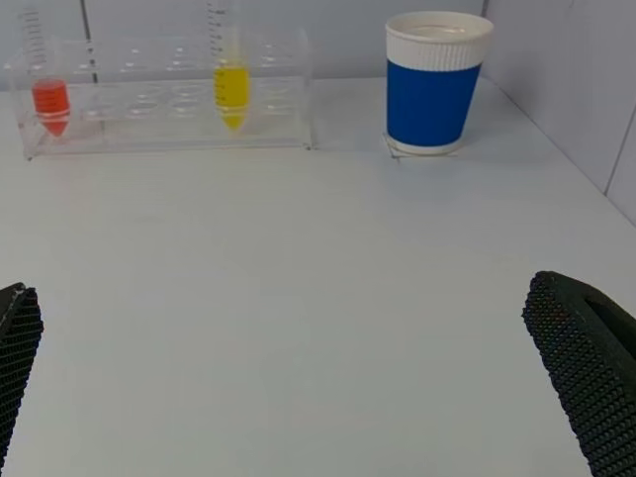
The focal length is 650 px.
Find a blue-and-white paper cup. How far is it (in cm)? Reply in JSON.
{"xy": [437, 41], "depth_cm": 44.4}
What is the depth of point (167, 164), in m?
0.511
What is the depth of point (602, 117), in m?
0.449
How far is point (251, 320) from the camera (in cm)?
35.2
